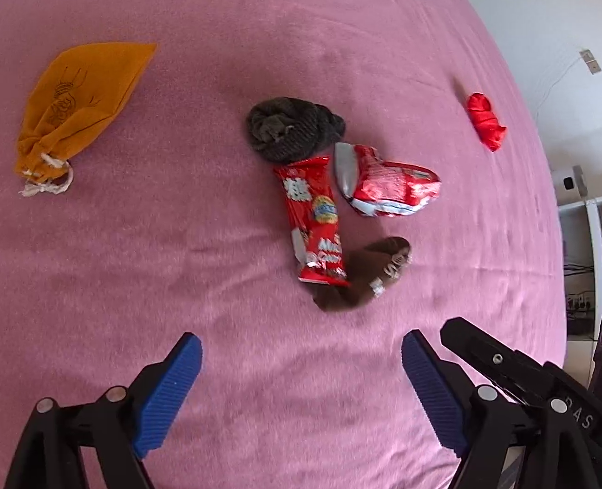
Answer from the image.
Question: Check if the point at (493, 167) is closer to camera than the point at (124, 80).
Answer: No.

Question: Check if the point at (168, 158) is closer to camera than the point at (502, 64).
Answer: Yes.

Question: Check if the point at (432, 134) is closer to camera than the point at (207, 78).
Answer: No.

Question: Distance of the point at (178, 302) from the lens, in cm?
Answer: Around 18.6 centimetres.

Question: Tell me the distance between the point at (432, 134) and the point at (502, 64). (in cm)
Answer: Somewhere around 66.2 centimetres.

